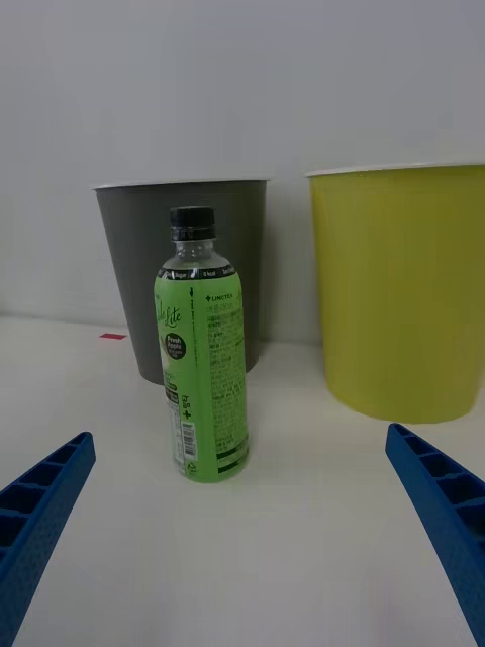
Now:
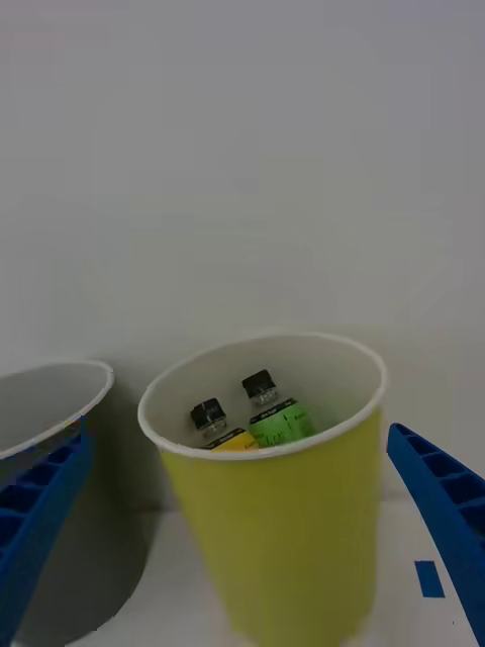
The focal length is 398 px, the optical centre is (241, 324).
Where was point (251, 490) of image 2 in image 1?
[408, 210]
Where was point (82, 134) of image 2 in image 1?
out of view
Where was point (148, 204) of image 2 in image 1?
[332, 27]
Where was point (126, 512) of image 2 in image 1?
[255, 300]
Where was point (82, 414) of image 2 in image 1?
[252, 179]
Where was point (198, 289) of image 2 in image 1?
[358, 115]
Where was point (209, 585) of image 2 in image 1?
[313, 379]
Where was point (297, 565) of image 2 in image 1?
[424, 309]
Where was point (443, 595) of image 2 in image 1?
out of view
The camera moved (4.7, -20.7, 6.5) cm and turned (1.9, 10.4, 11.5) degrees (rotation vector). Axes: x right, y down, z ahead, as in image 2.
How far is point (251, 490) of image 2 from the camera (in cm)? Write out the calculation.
Same point in image 1: (408, 210)
Lens distortion: small
Corrected for the turn = (408, 210) rotated by (-1.9, -10.4, -11.5) degrees = (305, 207)
Parallax in y = 207 - 490 = -283 px
Pixels from centre = 207 - 324 = -117 px
Depth = (focal length · move down - pixels from centre · move ahead) / parallax = (398 · (-20.7) - (-117) · 6.5) / (-283) = (-8238.6 - (-760.5)) / (-283) = -7478.1 / (-283) = 26.4 cm
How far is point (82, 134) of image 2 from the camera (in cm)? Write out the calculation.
Same point in image 1: out of view, so can't triangulate
Estimated depth ≈ 38.1 cm
